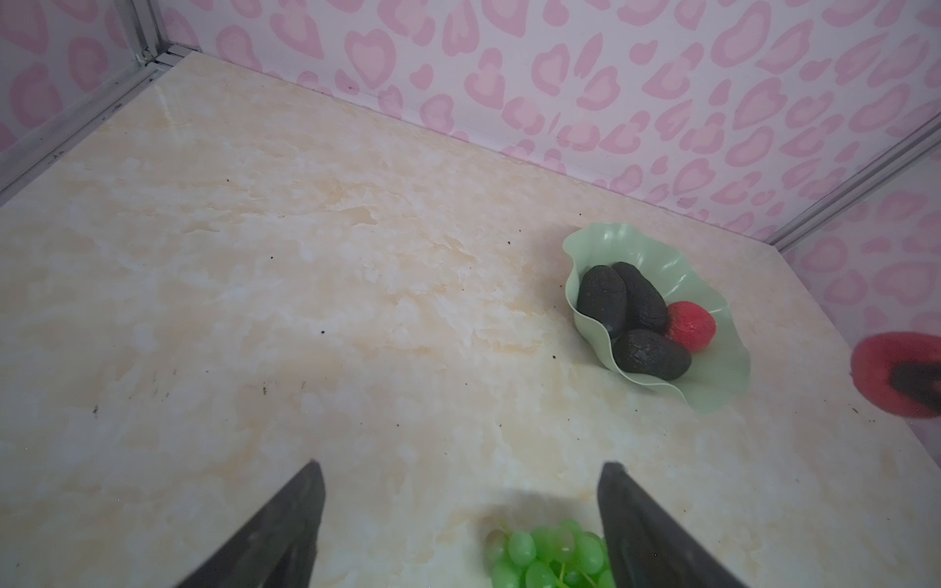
the red fruit seen at (691, 329) from gripper fingertips = 37.4 cm
axial distance tip to the dark bumpy avocado seen at (645, 352) = 21.2 cm
the fruit bowl seen at (603, 243) offset from the fingertips along pointing direction = 33.7 cm
